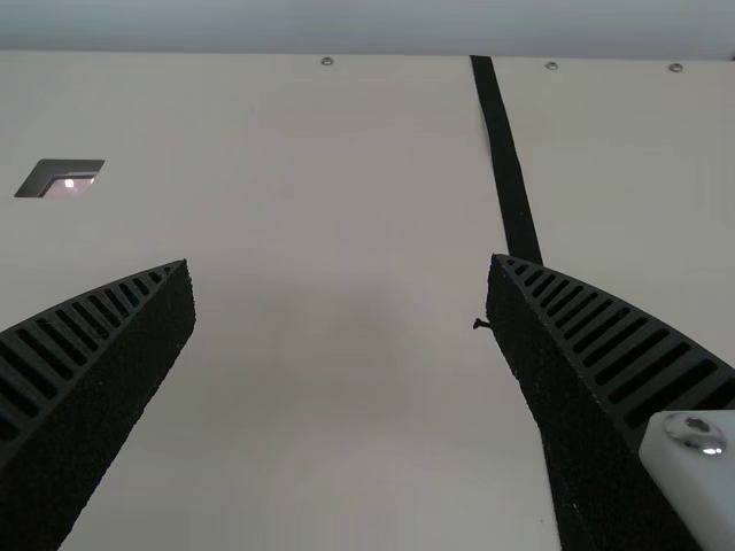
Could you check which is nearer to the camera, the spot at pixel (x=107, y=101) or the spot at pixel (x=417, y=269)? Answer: That's the spot at pixel (x=417, y=269).
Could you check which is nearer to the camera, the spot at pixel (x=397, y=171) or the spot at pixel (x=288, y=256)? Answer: That's the spot at pixel (x=288, y=256).
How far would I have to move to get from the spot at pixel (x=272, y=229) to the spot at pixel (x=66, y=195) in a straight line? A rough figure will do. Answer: Around 19 centimetres.
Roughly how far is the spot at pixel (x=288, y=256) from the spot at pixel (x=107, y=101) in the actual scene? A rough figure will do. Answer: Roughly 31 centimetres.
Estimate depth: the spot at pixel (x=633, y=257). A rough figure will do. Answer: Close to 34 centimetres.
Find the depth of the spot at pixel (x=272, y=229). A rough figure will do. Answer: 36 centimetres from the camera.
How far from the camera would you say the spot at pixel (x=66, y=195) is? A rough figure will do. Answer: Looks like 39 centimetres.
